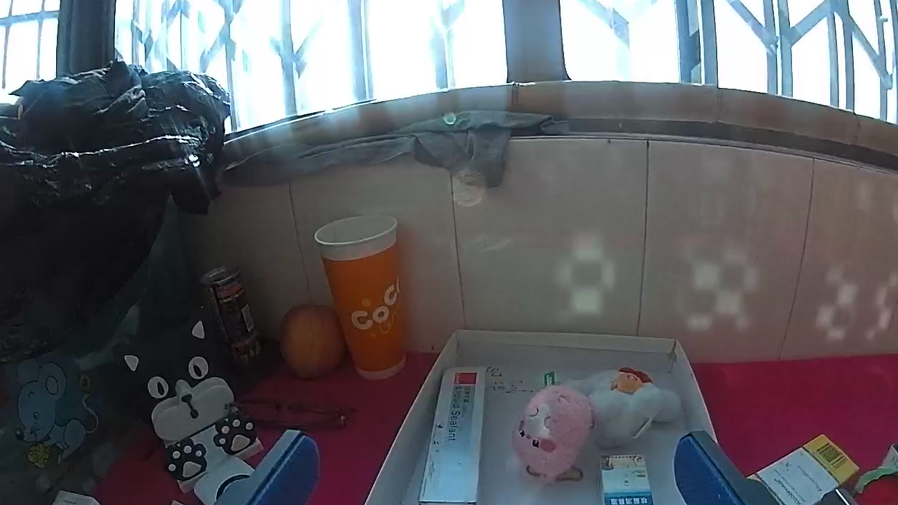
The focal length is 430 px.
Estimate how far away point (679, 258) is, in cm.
42.2
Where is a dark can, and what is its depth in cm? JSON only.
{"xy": [222, 285], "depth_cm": 41.8}
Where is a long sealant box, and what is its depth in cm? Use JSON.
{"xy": [450, 485], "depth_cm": 29.4}
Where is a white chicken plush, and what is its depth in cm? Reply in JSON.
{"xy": [626, 403], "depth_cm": 33.0}
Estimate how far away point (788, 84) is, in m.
0.491
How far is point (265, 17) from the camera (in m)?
0.522
